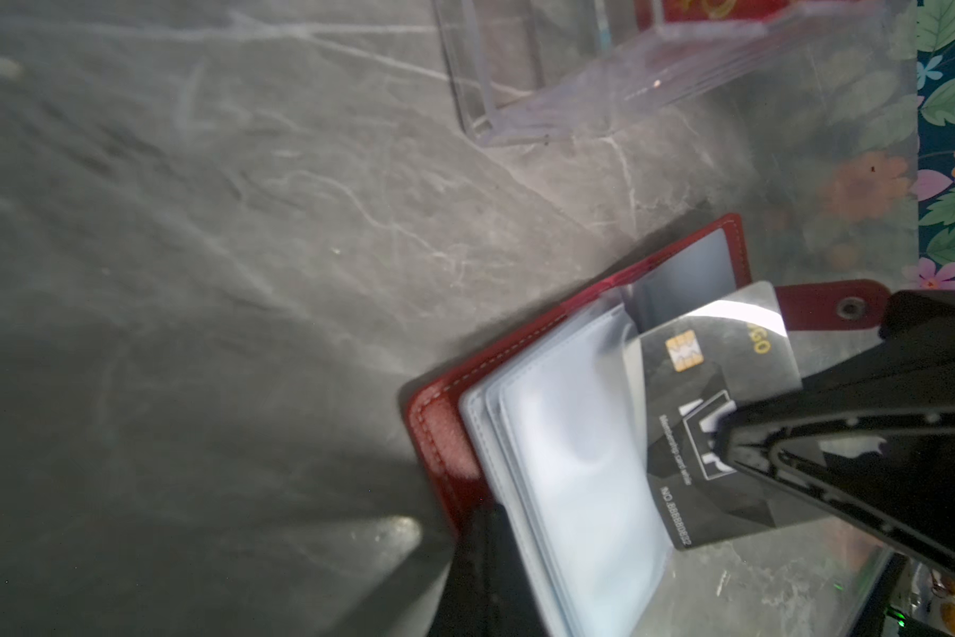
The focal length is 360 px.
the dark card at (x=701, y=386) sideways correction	Right: 3 inches.
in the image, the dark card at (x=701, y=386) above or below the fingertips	Above.
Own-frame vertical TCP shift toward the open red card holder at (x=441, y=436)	Up.
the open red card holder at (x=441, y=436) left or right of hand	Left.
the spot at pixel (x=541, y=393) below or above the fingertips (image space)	Above.
